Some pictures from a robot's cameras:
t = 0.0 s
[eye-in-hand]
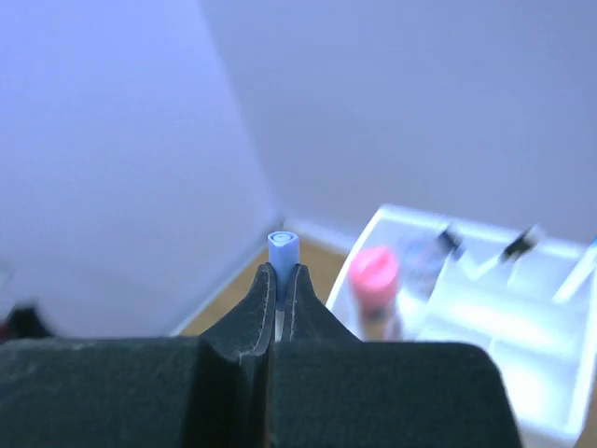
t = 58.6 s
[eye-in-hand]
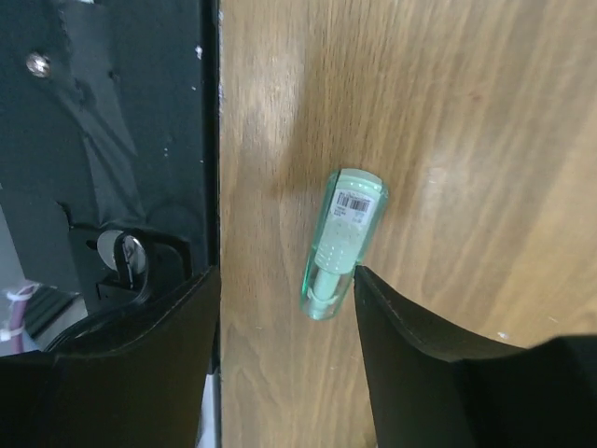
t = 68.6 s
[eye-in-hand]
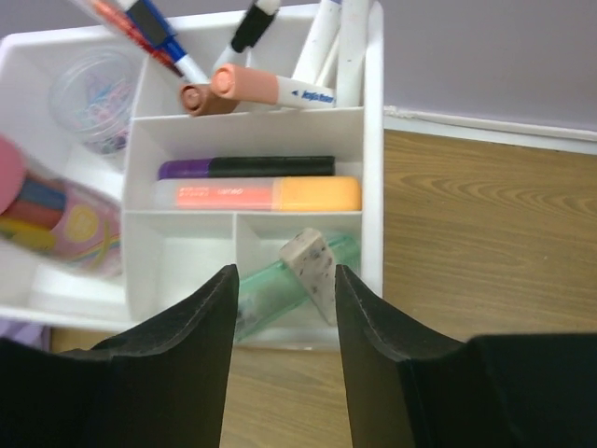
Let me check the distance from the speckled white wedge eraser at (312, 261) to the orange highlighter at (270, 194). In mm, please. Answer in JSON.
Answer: {"answer_mm": 46}
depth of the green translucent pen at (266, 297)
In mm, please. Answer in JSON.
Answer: {"answer_mm": 174}
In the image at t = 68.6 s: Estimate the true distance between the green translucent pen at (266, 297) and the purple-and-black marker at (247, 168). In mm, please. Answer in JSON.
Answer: {"answer_mm": 78}
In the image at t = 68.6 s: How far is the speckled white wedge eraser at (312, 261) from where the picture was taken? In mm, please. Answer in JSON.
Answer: {"answer_mm": 167}
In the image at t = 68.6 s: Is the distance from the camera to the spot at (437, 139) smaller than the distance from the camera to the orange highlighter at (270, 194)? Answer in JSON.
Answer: {"answer": false}
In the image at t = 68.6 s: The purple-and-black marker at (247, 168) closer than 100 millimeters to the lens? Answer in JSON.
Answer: {"answer": false}
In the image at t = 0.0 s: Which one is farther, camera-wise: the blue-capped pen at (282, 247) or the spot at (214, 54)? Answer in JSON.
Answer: {"answer": "spot at (214, 54)"}
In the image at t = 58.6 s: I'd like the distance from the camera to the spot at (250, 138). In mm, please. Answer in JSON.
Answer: {"answer_mm": 166}
